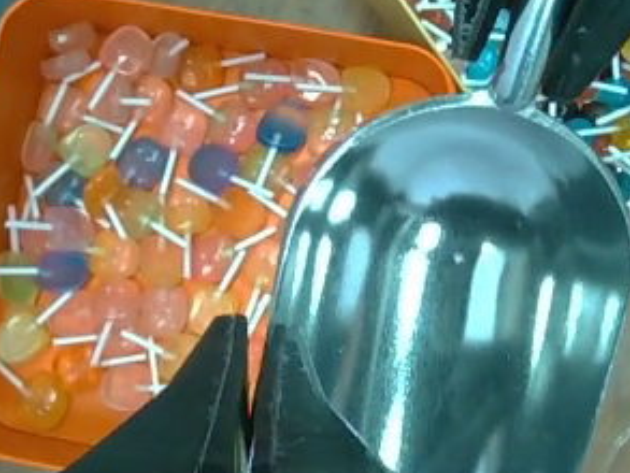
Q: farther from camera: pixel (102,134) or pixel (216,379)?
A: pixel (102,134)
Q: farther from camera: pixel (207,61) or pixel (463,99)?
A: pixel (207,61)
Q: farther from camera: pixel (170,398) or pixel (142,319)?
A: pixel (142,319)
